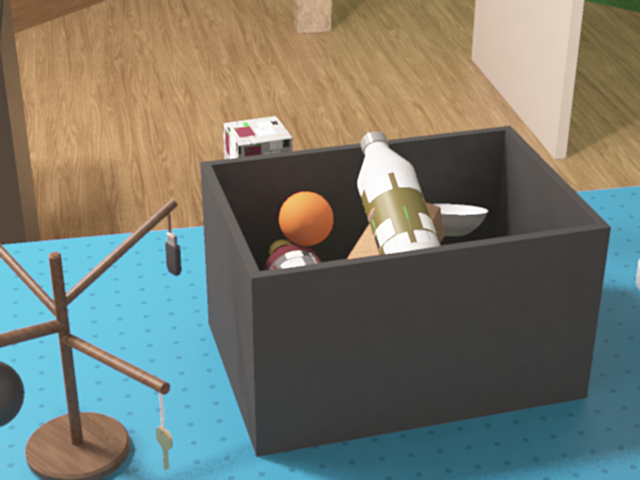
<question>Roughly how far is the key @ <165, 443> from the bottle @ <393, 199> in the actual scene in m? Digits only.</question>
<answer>0.35</answer>
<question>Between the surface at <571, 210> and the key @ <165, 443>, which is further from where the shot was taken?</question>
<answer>surface at <571, 210></answer>
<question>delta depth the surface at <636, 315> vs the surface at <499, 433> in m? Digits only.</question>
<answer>0.20</answer>
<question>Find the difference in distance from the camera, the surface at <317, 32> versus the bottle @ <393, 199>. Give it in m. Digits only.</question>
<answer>3.23</answer>
